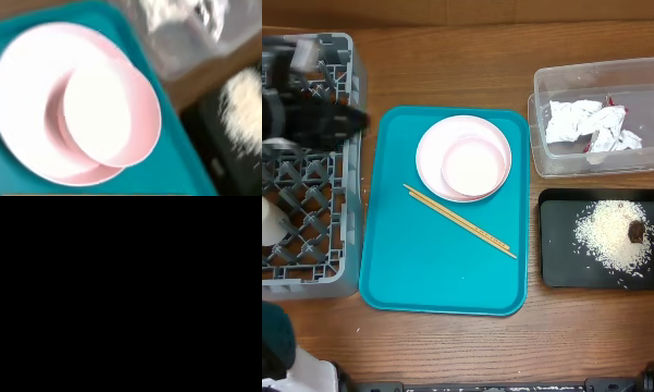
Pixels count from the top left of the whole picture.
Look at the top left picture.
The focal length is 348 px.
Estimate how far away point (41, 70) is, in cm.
38.9
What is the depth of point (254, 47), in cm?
59.8
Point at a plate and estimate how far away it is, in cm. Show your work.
Location: (19, 119)
Edge pixels: (53, 181), (62, 23)
Size in pixels = sqrt((62 - 53)^2 + (181 - 23)^2) = 158 px
Actual size: about 17.9 cm
Depth = focal length * actual size / size in pixels = 348 * 17.9 / 158 = 39.4 cm
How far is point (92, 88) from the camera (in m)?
0.381
